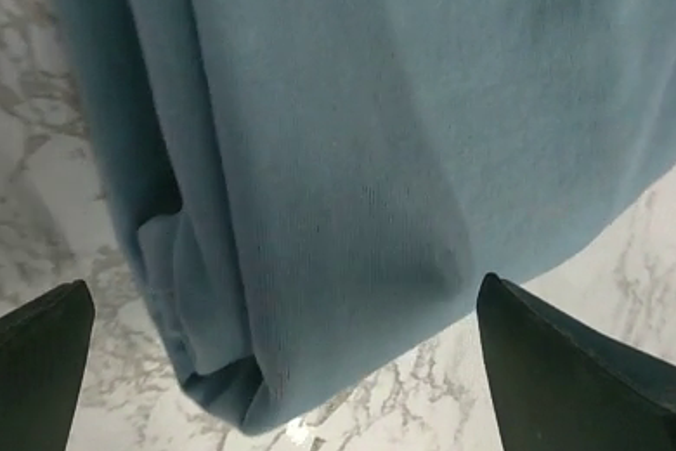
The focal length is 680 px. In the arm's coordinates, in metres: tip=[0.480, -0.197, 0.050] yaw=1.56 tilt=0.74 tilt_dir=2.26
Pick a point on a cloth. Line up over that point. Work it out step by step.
Cloth: pixel (399, 35)
Spot straight below the gripper: (279, 292)
Offset right in the picture ≈ 0.027 m
Offset up in the picture ≈ 0.052 m
Picture right, in the arm's axes = (cos(yaw), sin(yaw)) = (cos(1.56), sin(1.56)) = (0.011, 1.000)
Picture up, in the arm's axes = (-sin(yaw), cos(yaw)) = (-1.000, 0.011)
Move = offset right × picture right + offset up × picture up = 0.027 × (0.011, 1.000) + 0.052 × (-1.000, 0.011) = (-0.052, 0.028) m
New position = tip + move = (0.480, -0.197) + (-0.052, 0.028) = (0.428, -0.169) m
Distance to move = √((-0.052)² + 0.028²) = 0.059 m
Lined up before moving (within 0.02 m)? 0.059 ≥ 0.02, so no
